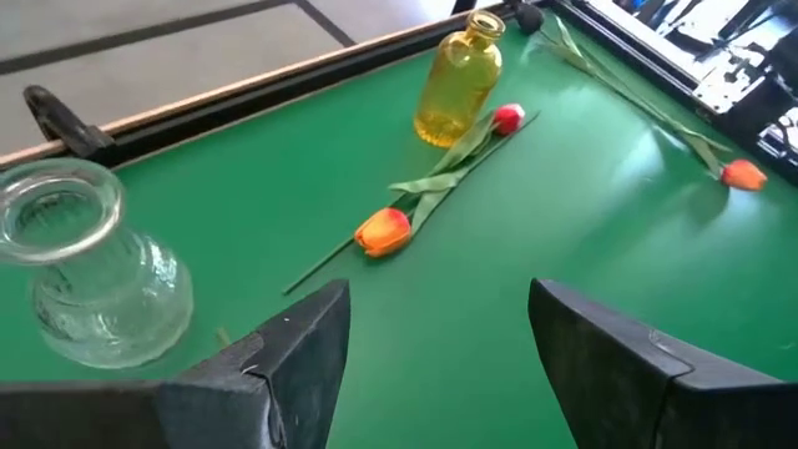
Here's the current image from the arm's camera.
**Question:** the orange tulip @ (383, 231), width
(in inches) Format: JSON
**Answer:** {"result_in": 1.8}

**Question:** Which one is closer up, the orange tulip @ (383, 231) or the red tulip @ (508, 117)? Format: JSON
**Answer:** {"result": "orange tulip"}

